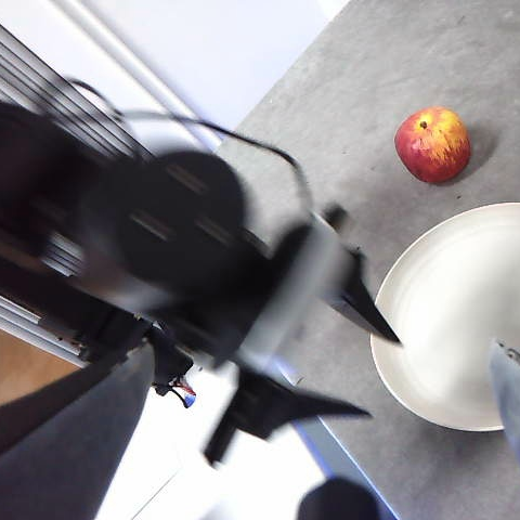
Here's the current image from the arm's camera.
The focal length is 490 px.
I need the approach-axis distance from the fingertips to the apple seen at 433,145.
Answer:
Something like 37.1 centimetres.
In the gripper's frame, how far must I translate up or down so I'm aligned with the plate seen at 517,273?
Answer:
It's 8.9 centimetres down in the gripper's frame.
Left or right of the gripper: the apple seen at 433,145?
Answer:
Right.
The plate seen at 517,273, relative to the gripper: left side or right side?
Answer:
Pretty sure it's right.
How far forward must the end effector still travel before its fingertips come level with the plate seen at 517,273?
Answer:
About 26.5 centimetres, forward only.
